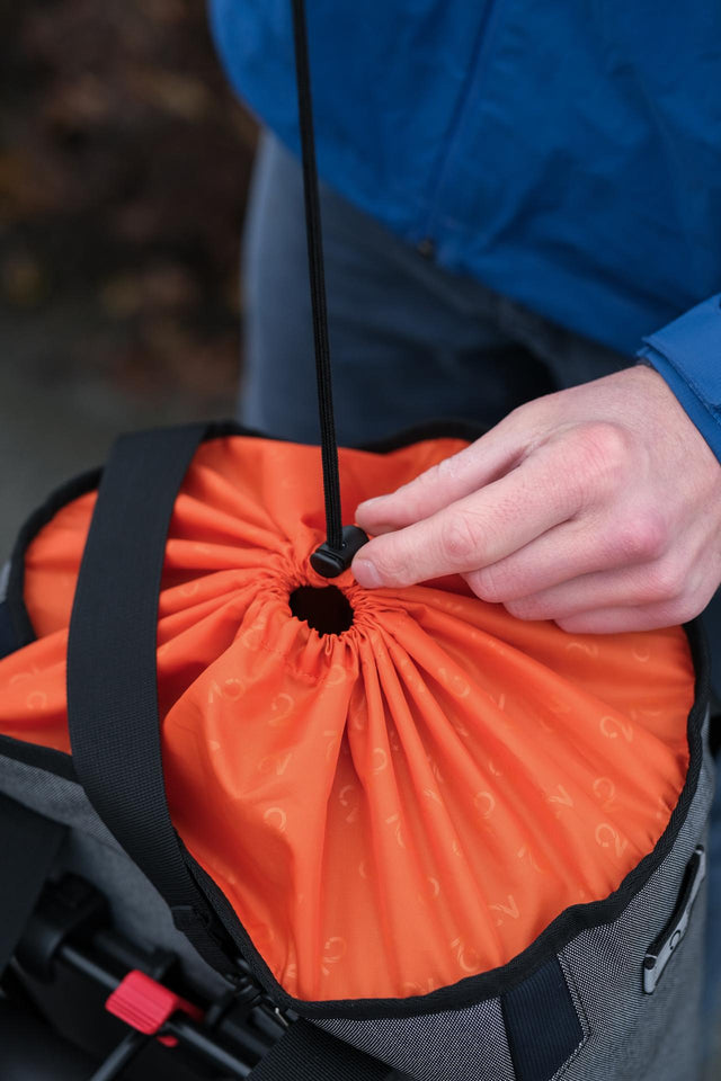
Prompt: What's the physical length of the red plastic clip in centimetres?
Response: 3.4 centimetres

Prompt: check: width of the black webbing strap located at (131, 663) < 5.1 centimetres?
Response: yes

Prompt: How far is the black webbing strap located at (131, 663) located from the red plastic clip located at (148, 1004) in centimetres?
Response: 13.0 centimetres

